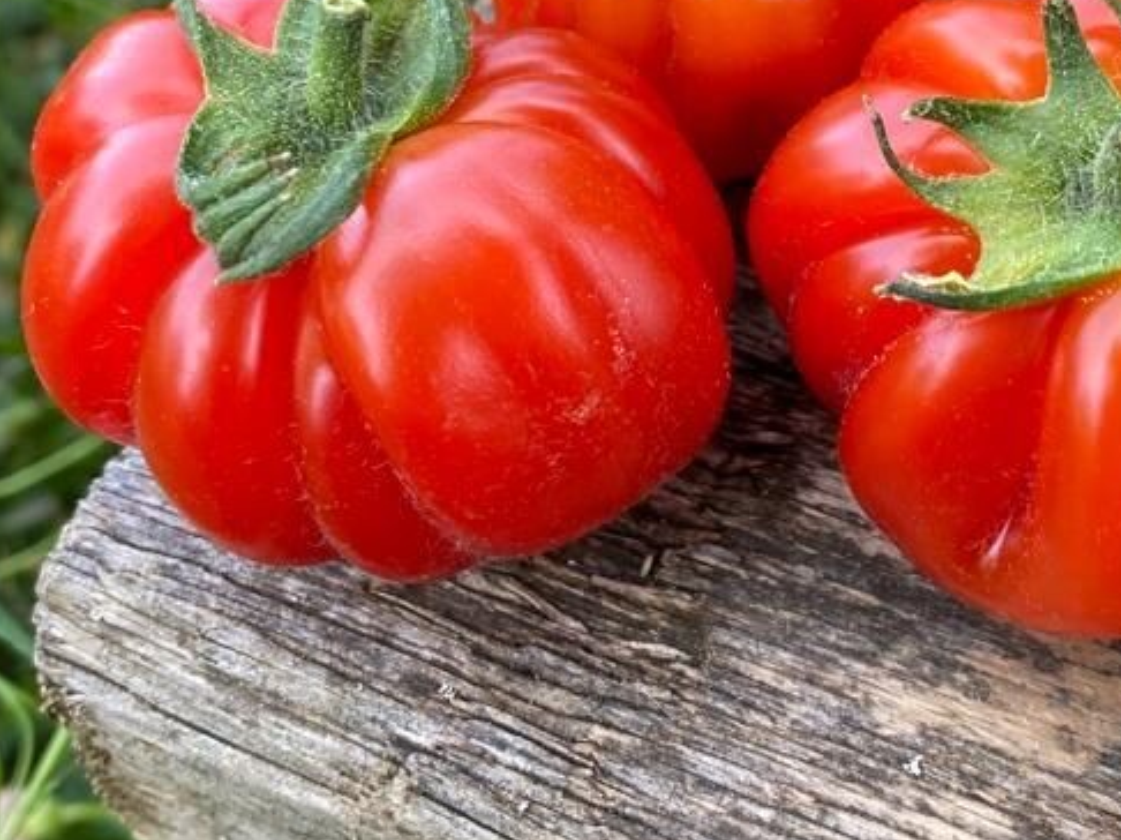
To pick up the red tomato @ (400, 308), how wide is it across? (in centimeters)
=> 6.9 centimeters
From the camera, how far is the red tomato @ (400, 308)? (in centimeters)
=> 28.5 centimeters
